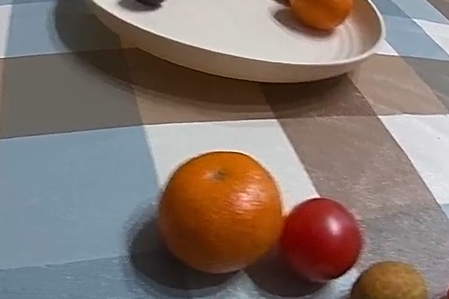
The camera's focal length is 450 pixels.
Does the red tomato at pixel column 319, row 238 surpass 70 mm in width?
Nope.
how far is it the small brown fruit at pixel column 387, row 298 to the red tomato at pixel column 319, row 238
Close to 35 mm.
